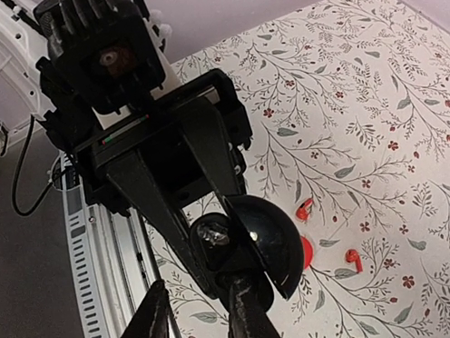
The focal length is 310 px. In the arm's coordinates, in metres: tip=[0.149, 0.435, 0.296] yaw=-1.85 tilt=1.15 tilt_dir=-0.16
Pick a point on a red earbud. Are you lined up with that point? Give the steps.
Red earbud: at (352, 257)
Where the gripper would land if lowered straight down: (213, 300)
Offset right in the picture ~ 0.114 m
Offset up in the picture ~ 0.066 m
Picture right, in the arm's axes = (cos(yaw), sin(yaw)) = (cos(-1.85), sin(-1.85)) = (-0.276, -0.961)
Picture up, in the arm's axes = (-sin(yaw), cos(yaw)) = (0.961, -0.276)
Move = offset right * picture right + offset up * picture up = 0.114 * (-0.276, -0.961) + 0.066 * (0.961, -0.276) = (0.032, -0.128) m
Target = tip + move = (0.149, 0.435) + (0.032, -0.128) = (0.181, 0.307) m
Distance to move = sqrt(0.032**2 + (-0.128)**2) = 0.132 m
Lined up (within 0.02 m)? 0.132 >= 0.02, so no
